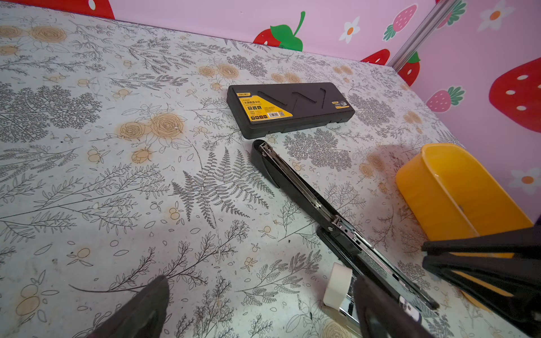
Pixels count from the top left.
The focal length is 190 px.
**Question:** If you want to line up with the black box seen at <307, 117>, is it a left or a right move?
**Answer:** Right

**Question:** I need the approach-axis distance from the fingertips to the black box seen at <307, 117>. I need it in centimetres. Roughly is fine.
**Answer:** 27 cm

